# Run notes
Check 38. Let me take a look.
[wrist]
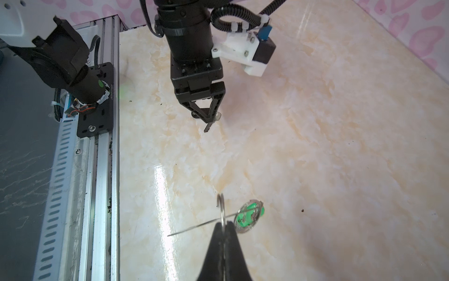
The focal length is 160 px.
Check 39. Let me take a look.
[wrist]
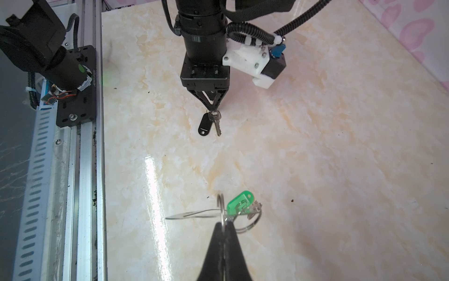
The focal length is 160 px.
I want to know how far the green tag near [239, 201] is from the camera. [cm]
~26 centimeters
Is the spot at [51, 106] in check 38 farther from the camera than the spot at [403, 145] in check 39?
yes
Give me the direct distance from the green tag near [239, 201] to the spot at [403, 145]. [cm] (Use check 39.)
~32 centimeters
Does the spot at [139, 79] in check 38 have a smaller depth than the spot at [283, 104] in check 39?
no
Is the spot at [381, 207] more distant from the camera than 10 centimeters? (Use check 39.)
yes
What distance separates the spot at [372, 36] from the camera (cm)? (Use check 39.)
~39 centimeters
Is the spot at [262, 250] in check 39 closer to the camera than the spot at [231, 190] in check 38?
yes
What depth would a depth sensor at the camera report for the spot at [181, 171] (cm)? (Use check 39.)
~28 centimeters
